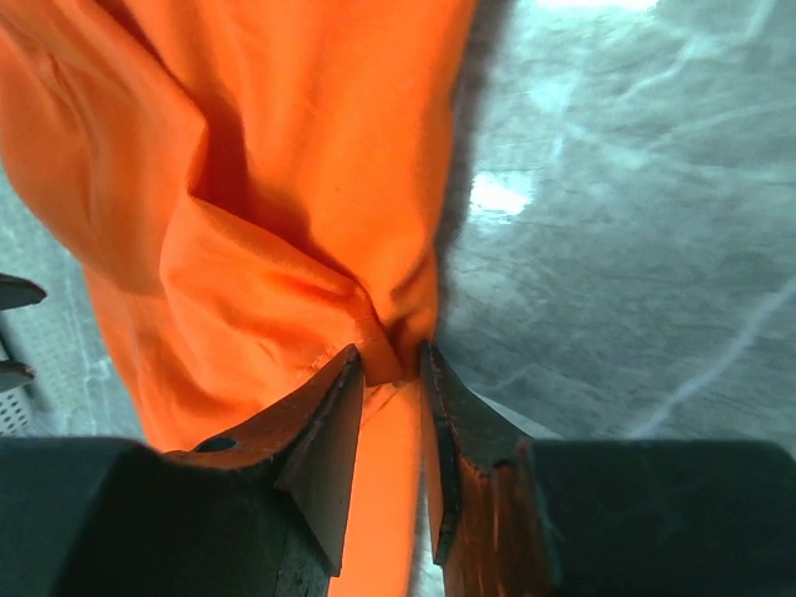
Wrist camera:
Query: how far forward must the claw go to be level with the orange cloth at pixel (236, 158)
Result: Around 4.1 centimeters to go.
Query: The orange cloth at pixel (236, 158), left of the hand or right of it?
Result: left
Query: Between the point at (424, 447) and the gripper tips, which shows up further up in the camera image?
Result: The gripper tips are further up in the camera image.
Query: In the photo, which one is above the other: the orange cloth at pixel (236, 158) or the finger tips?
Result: In the photo, the orange cloth at pixel (236, 158) is above the finger tips.
